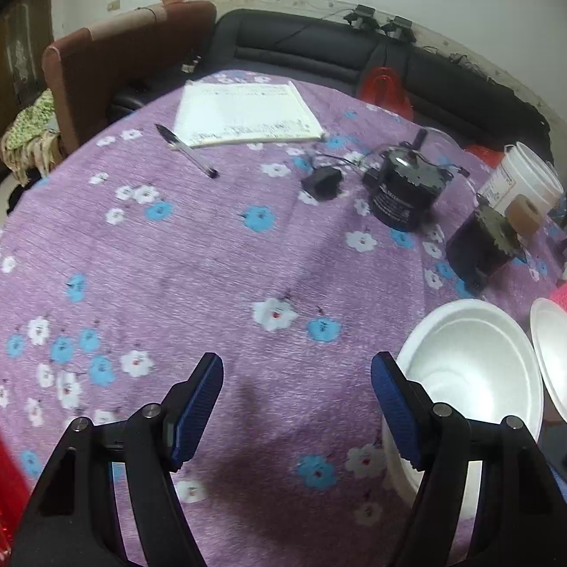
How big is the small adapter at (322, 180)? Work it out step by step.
Real size: about 3.2 cm
Endpoints: (312, 170), (337, 195)
Size in pixels = sqrt((337 - 312)^2 + (195 - 170)^2) = 35 px
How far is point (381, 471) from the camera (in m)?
0.126
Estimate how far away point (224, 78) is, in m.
0.347
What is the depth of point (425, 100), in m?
0.859
